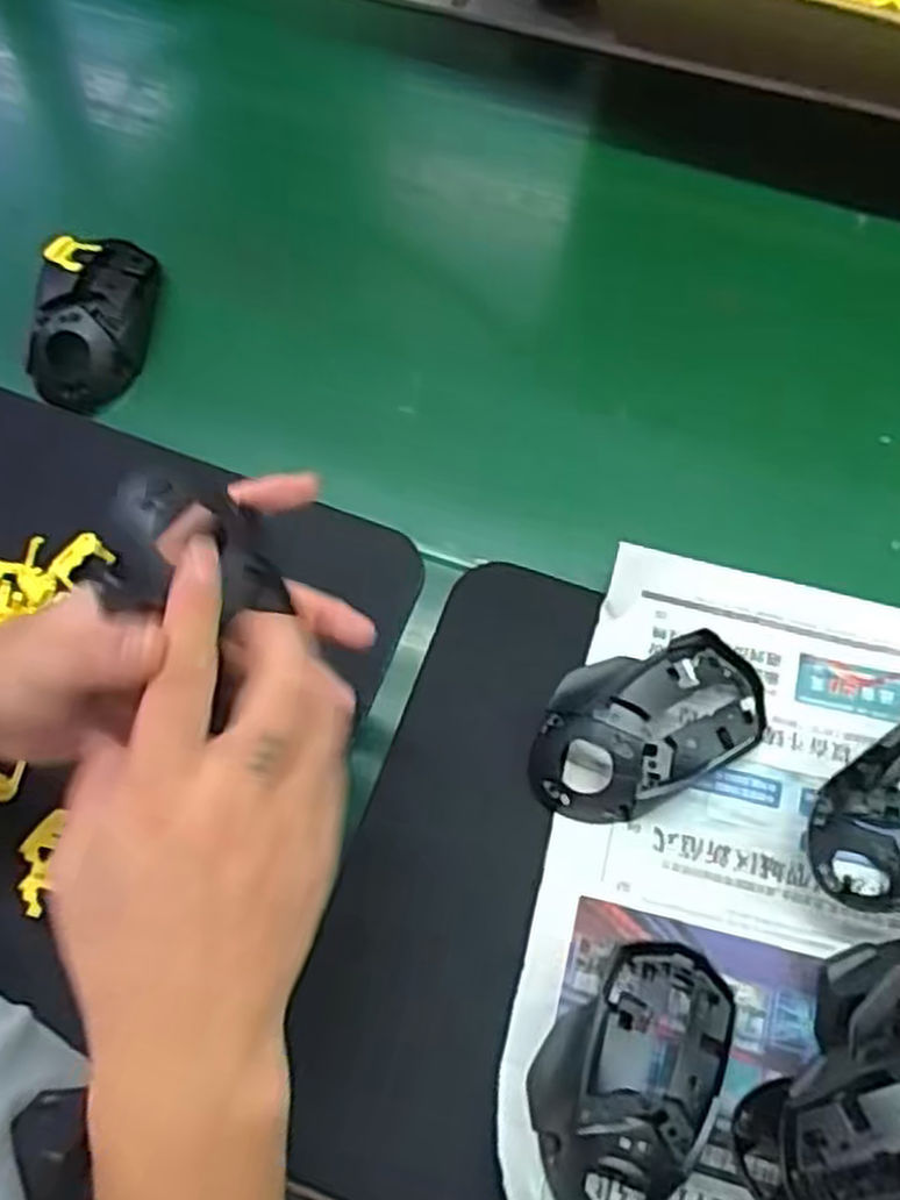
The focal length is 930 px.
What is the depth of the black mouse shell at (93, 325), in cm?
55.5
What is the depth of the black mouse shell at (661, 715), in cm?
45.0
